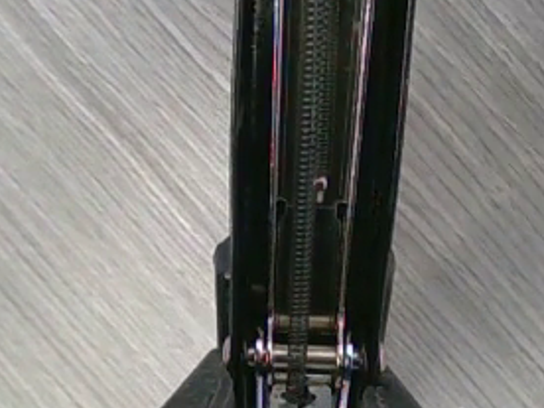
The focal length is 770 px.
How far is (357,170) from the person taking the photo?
11.8cm

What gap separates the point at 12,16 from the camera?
0.785 ft

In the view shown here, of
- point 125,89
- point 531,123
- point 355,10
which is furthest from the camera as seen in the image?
point 125,89

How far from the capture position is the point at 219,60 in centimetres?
22.7

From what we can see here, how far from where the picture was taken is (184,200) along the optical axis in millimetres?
233

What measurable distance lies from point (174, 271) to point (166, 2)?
0.08m

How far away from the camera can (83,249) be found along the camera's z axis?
0.24m

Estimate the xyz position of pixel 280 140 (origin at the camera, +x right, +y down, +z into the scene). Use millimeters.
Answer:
(1, -9, 116)

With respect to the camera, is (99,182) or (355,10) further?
(99,182)

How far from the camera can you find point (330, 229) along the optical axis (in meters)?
0.12

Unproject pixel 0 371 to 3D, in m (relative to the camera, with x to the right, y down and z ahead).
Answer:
(-0.088, 0.055, 0.251)

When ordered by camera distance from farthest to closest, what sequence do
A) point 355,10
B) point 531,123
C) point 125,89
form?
point 125,89 → point 531,123 → point 355,10

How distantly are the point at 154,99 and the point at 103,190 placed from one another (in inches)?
1.25

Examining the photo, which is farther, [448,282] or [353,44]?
[448,282]

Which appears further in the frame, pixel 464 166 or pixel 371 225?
pixel 464 166

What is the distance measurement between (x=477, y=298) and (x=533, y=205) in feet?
0.10

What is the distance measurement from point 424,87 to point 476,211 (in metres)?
0.04

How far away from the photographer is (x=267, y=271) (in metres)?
0.12

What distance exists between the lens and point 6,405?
0.25 metres

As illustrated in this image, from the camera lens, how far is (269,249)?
0.406 feet

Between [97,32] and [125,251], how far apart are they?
6.5cm

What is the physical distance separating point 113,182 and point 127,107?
0.02 meters

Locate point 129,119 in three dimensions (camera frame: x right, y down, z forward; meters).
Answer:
(-0.042, -0.025, 0.235)
